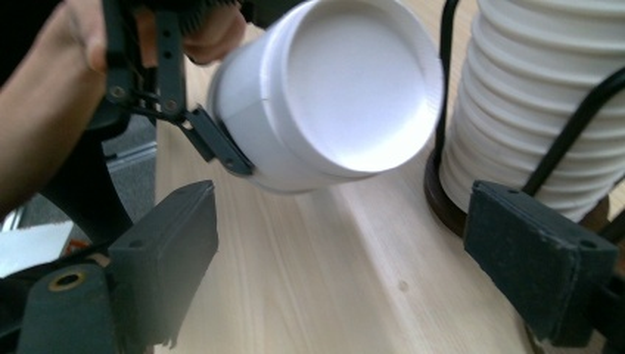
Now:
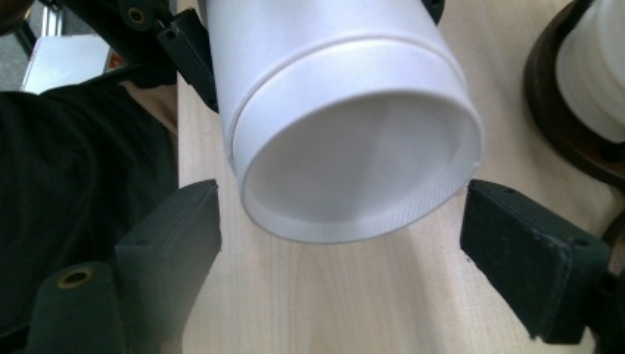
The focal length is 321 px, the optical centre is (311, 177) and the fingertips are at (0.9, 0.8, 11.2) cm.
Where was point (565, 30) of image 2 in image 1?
[438, 160]
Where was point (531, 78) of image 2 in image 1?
[429, 194]
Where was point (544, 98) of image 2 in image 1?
[441, 204]
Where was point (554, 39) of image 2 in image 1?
[434, 166]
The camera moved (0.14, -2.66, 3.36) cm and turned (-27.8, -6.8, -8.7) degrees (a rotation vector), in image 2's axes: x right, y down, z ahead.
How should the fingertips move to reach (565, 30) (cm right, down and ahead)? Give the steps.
Match in image 1: (438, 160)
Lens distortion: small
With the camera's turn undone = (438, 160) rotated by (27.8, 6.8, 8.7) degrees = (523, 8)
Parallax in x = 523 - 565 = -42 px
Pixels from centre = 523 - 311 = 212 px
Depth = (focal length * move right - pixels from centre * move ahead) / parallax = (321 * 0.14 - 212 * 3.36) / (-42) = (44.94 - 712.32) / (-42) = -667.38 / (-42) = 15.9 cm
Right of the camera ≈ 12.7 cm
Down from the camera ≈ -7.4 cm
Offset = (right, down, depth) - fingertips = (12.7, -7.4, 15.9) - (0.9, 0.8, 11.2) = (11.8, -8.2, 4.7) cm
Between the fingers? no
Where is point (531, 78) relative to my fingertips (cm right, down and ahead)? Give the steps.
Match in image 1: (429, 194)
Lens distortion: small
With the camera's turn undone = (429, 194) rotated by (27.8, 6.8, 8.7) degrees = (496, 50)
Parallax in x = 496 - 531 = -35 px
Pixels from centre = 496 - 311 = 185 px
Depth = (focal length * move right - pixels from centre * move ahead) / parallax = (321 * 0.14 - 185 * 3.36) / (-35) = (44.94 - 621.6) / (-35) = -576.66 / (-35) = 16.5 cm
Right of the camera ≈ 11.5 cm
Down from the camera ≈ -5.1 cm
Offset = (right, down, depth) - fingertips = (11.5, -5.1, 16.5) - (0.9, 0.8, 11.2) = (10.6, -5.9, 5.3) cm
Between the fingers? no
